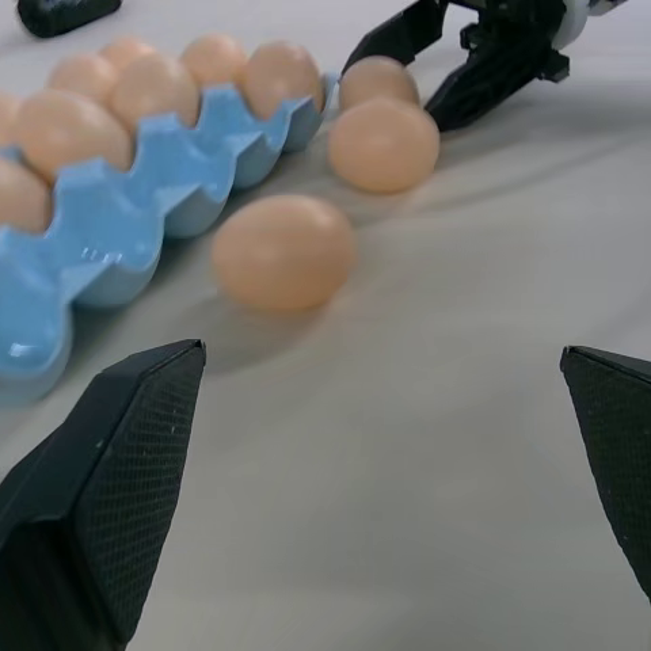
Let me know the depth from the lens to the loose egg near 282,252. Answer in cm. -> Approx. 17.0 centimetres.
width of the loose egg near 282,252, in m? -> Approx. 0.048 metres.
